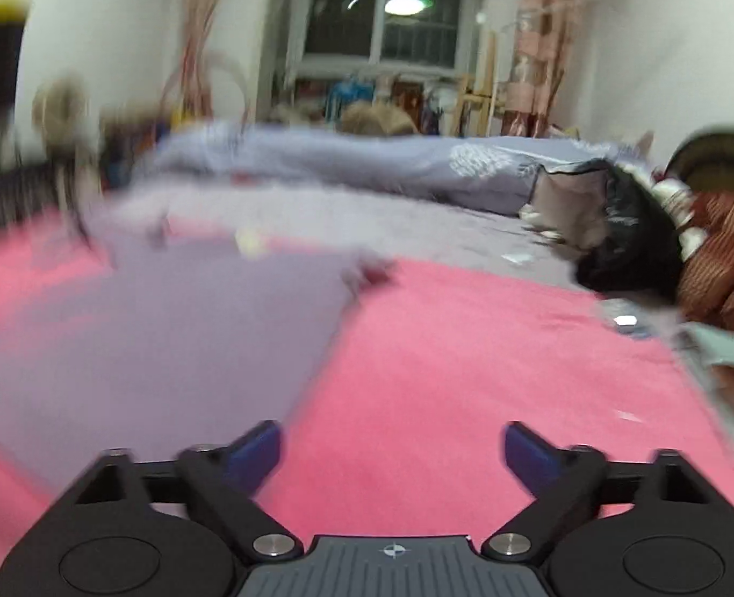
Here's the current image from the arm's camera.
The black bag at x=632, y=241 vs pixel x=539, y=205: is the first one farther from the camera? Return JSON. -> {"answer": false}
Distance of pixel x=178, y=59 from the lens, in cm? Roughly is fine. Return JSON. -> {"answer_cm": 226}
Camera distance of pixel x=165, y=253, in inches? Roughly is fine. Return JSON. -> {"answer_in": 22}
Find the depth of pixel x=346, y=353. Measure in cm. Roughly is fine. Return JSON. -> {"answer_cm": 36}
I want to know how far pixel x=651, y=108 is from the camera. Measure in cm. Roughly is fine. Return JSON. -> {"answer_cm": 147}
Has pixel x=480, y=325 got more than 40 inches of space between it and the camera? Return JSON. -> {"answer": false}
